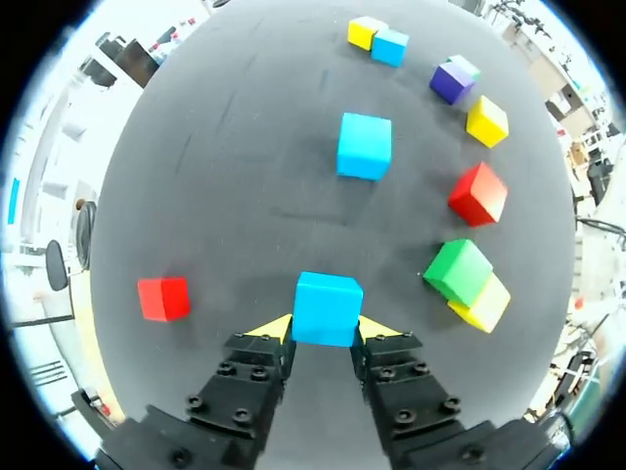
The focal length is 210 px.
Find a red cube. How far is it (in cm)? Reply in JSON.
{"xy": [476, 198], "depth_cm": 10.0}
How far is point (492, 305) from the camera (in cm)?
9.5
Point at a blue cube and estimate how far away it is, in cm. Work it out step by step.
Location: (329, 301)
Opposite edges: (294, 305), (359, 314)
Span in pixels = √((359 − 294)² + (314 − 305)²) = 66 px
True span ≈ 3.0 cm
Distance from the camera = focal length × true span / span in pixels = 210 × 3.0 / 66 = 9.5 cm
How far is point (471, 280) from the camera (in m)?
0.097
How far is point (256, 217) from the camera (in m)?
0.136
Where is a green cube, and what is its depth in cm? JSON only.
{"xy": [460, 271], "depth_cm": 9.8}
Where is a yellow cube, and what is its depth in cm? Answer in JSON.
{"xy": [483, 315], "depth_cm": 9.5}
